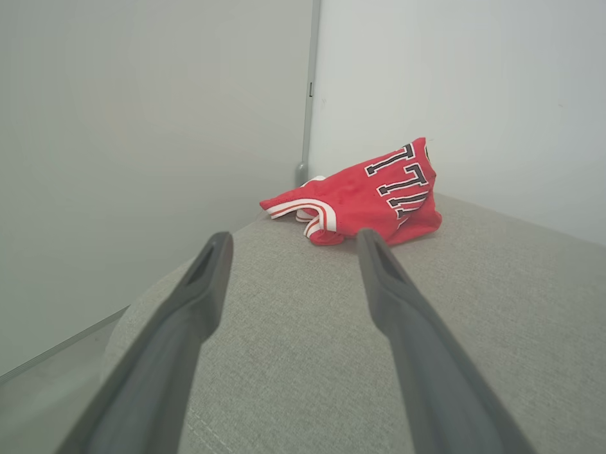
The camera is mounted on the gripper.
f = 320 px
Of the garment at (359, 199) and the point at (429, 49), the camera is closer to the garment at (359, 199).
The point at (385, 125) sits 30.2 inches from the camera.
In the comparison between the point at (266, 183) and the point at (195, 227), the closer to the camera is the point at (195, 227).
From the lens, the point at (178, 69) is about 20.8 inches away.
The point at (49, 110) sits 15.6 inches from the camera.
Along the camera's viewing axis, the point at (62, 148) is 16.7 inches out.
